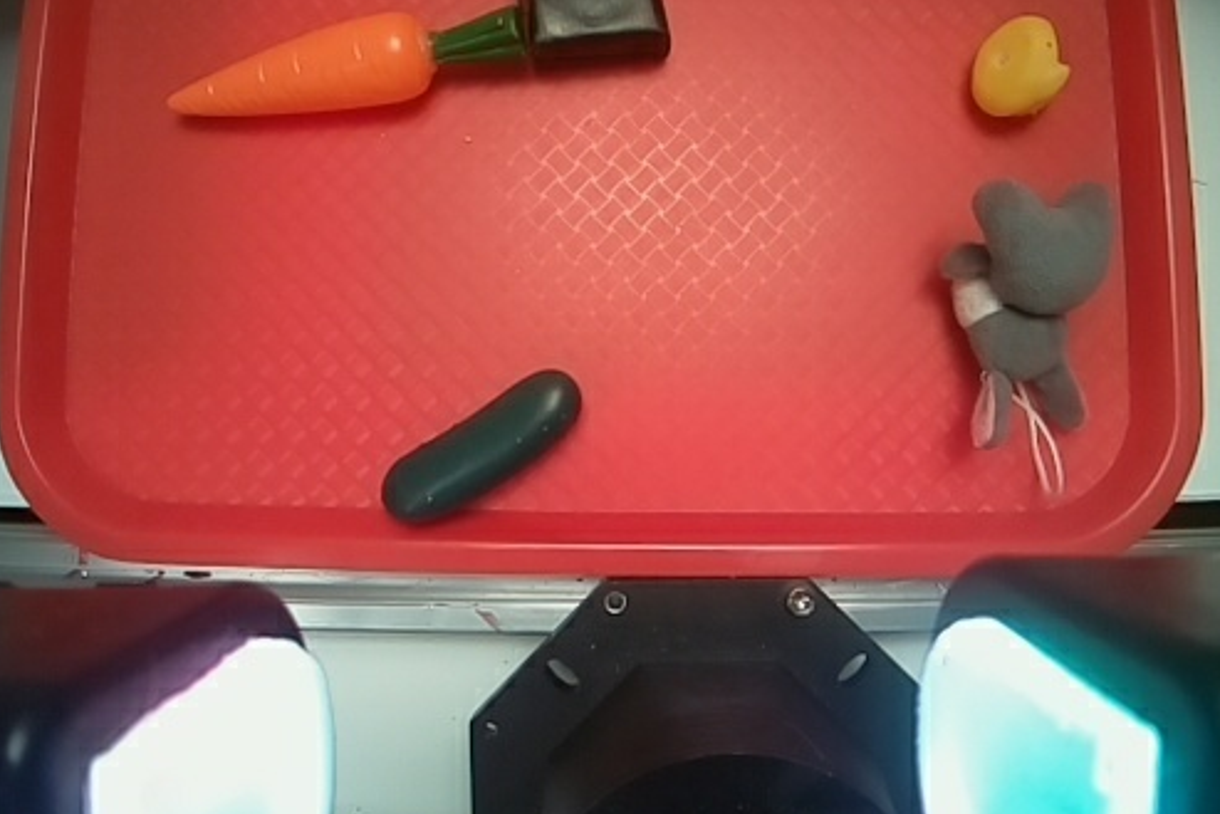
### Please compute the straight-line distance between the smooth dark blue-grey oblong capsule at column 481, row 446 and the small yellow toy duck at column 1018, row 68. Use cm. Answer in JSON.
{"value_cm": 22.7}

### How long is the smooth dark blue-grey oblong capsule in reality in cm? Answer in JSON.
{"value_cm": 7.7}

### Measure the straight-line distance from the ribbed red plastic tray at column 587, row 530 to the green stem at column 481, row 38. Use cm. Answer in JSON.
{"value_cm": 17.9}

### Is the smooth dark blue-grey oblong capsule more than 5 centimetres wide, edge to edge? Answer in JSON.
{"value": false}

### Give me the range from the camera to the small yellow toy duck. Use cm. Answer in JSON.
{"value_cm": 27.7}

